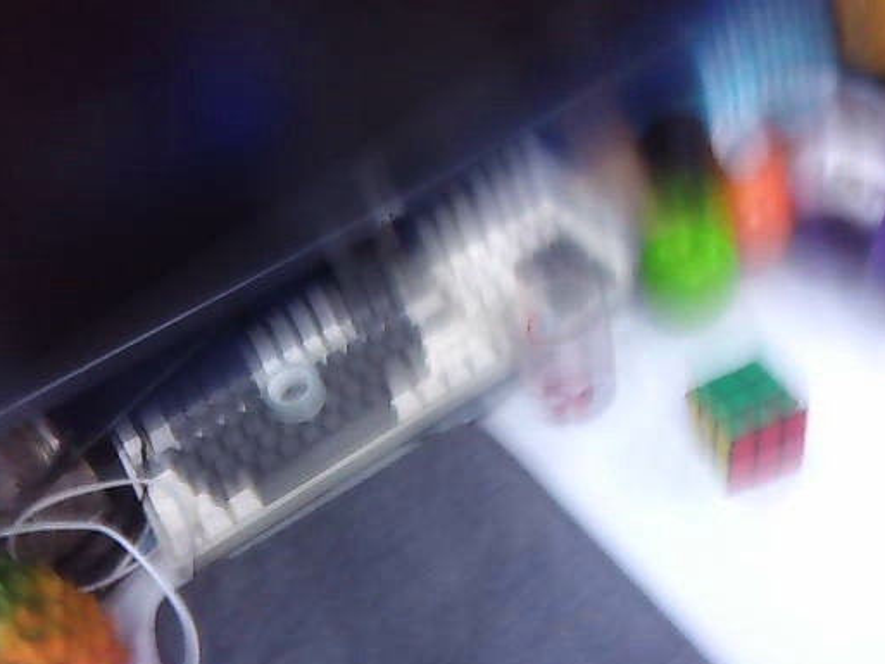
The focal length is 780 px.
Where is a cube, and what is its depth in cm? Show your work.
Pixel: (751, 421)
Opposite edges: (730, 373), (777, 475)
Size in pixels = sqrt((777 - 730)^2 + (475 - 373)^2) = 112 px
Real size ≈ 7.6 cm
Distance from the camera = focal length * real size / size in pixels = 780 * 7.6 / 112 = 52.9 cm
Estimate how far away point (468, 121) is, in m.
0.547
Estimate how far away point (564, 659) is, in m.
0.457
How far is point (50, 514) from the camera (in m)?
0.556
